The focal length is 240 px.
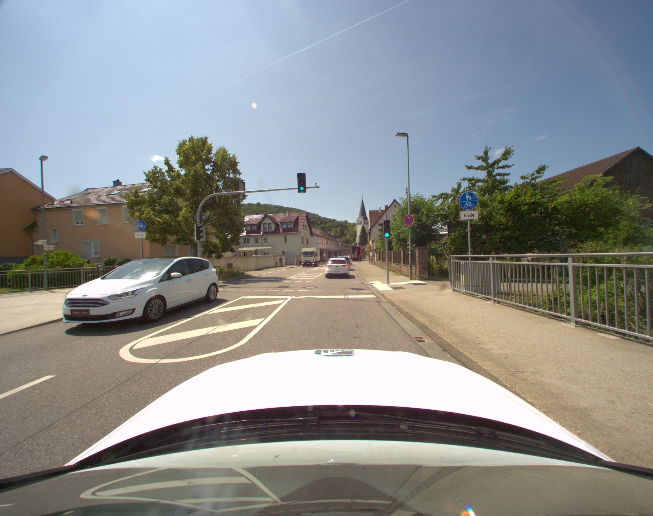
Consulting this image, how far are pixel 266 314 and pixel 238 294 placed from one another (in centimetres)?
395

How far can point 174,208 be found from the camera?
18.3 meters

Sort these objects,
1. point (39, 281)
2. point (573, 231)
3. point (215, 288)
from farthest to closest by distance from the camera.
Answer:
point (39, 281) → point (573, 231) → point (215, 288)

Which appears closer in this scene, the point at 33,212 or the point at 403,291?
the point at 403,291

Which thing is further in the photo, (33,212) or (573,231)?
(33,212)

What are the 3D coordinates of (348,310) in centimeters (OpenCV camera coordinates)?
(49, 149, 686)

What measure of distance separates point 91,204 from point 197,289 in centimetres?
2223

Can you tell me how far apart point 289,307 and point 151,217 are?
12906mm

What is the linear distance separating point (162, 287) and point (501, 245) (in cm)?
1378

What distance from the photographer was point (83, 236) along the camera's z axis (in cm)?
2194

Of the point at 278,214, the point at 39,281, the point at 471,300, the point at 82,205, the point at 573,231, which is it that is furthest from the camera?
the point at 278,214

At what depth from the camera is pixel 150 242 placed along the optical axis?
60.3 feet

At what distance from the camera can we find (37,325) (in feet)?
18.5

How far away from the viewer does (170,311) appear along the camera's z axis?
21.4 ft

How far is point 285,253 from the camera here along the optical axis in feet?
167

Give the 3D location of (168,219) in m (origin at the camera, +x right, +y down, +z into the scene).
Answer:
(-10.36, -2.31, 15.53)

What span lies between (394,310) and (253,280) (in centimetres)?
1160

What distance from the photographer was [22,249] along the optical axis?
22.4 meters

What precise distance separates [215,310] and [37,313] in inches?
182

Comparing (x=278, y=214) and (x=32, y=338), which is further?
(x=278, y=214)

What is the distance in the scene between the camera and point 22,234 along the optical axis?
22.4 meters

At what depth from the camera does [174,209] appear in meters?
18.3

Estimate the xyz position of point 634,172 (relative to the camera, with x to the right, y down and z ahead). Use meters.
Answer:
(26.22, -7.17, 21.10)
